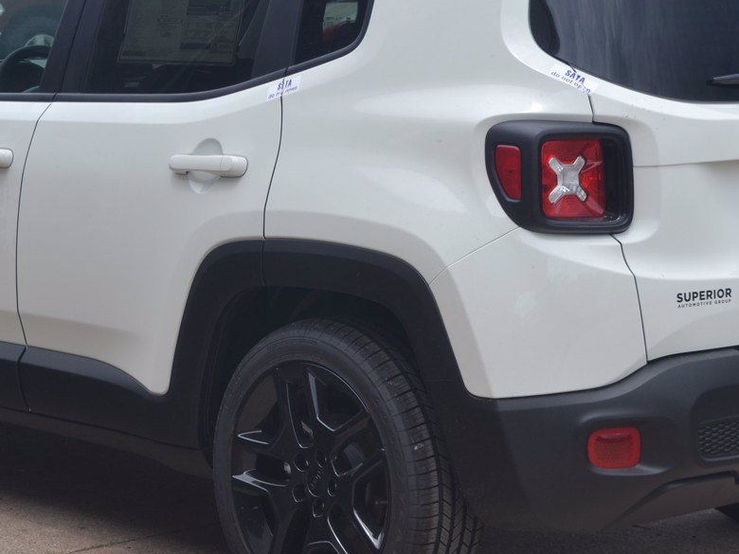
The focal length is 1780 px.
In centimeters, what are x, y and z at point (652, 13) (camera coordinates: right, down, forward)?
(63, -59, 398)

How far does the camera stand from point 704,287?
3.90m

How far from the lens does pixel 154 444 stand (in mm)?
4669

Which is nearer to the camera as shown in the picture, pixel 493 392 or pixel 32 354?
pixel 493 392

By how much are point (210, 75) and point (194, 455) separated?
0.98m

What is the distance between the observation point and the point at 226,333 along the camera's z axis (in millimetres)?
4490

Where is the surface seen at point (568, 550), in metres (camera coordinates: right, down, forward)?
(0.56, 0.77, 5.01)

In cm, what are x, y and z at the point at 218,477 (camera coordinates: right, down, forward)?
(-38, 50, 447)

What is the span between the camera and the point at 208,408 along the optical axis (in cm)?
453

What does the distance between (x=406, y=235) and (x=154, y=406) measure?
1018 millimetres

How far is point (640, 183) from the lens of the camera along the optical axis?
152 inches

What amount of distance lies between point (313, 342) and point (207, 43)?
895 mm

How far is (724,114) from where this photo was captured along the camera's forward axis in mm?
3982

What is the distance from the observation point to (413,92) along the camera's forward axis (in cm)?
403

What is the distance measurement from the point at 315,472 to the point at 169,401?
0.53 meters

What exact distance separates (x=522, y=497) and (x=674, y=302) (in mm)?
538

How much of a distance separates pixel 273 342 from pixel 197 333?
0.92 ft

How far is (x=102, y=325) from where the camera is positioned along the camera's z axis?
15.5 feet

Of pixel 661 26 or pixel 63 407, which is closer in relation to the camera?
pixel 661 26

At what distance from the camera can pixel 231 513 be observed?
4.42m
